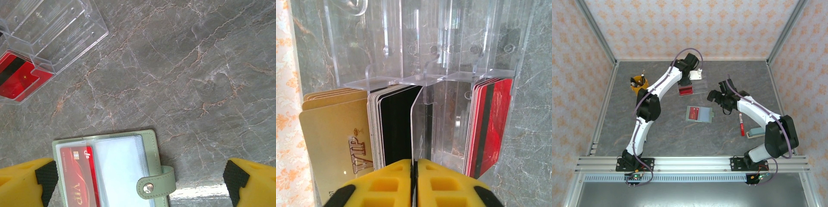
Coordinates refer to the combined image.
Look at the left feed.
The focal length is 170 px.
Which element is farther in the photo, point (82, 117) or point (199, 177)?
point (82, 117)

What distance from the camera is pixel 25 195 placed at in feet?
0.23

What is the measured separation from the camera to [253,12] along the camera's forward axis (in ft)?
0.48

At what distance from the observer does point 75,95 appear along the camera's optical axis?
0.746ft

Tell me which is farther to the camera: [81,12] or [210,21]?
[81,12]

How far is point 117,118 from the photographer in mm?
205

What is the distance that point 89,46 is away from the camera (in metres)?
0.21

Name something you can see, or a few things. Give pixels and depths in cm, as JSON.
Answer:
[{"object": "card holder", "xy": [118, 168], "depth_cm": 20.0}, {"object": "red card", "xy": [79, 176], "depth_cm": 22.3}]

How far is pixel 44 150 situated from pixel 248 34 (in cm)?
29.8

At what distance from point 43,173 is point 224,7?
19.0 centimetres

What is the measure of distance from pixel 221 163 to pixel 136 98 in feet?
0.36

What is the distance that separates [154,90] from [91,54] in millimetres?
96

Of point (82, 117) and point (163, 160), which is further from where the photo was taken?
point (82, 117)

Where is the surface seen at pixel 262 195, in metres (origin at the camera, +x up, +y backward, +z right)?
(-0.037, -0.066, 0.048)

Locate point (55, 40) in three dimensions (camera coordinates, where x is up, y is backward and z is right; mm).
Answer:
(87, -236, -118)

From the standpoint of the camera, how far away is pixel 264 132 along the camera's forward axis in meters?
0.15

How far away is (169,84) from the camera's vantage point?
0.585 ft

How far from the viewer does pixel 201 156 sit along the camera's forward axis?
6.69 inches
